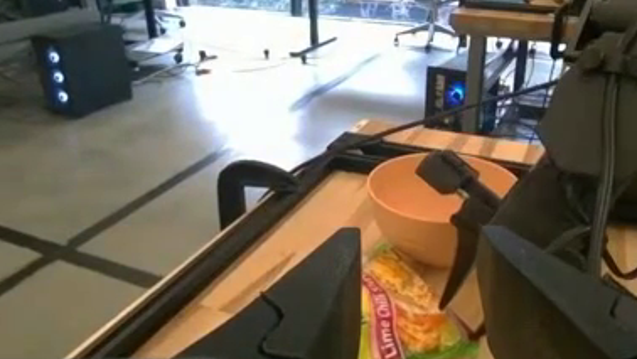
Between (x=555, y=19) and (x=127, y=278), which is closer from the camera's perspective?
(x=555, y=19)

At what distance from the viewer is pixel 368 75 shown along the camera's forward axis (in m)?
4.240

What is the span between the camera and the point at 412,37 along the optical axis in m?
4.980

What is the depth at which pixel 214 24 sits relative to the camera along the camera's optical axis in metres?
5.503

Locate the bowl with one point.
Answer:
(415, 192)

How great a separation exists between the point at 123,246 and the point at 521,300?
231.7 centimetres

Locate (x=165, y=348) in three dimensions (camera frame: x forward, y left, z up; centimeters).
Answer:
(45.2, 11.9, -13.3)

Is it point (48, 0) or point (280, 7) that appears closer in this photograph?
point (48, 0)

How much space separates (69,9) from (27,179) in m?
1.503

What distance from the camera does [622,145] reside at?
260 mm

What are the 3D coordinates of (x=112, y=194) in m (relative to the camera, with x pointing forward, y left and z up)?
(2.646, 0.945, -0.067)

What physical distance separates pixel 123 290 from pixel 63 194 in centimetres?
90.5

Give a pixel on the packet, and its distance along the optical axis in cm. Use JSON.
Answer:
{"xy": [400, 321], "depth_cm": 41.4}

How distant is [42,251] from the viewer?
2.238 meters

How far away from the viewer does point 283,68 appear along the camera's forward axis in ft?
14.977

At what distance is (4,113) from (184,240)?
2.206 m

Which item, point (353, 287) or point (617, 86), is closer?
point (353, 287)

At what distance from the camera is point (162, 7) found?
5.684 metres

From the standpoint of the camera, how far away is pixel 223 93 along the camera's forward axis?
13.130ft
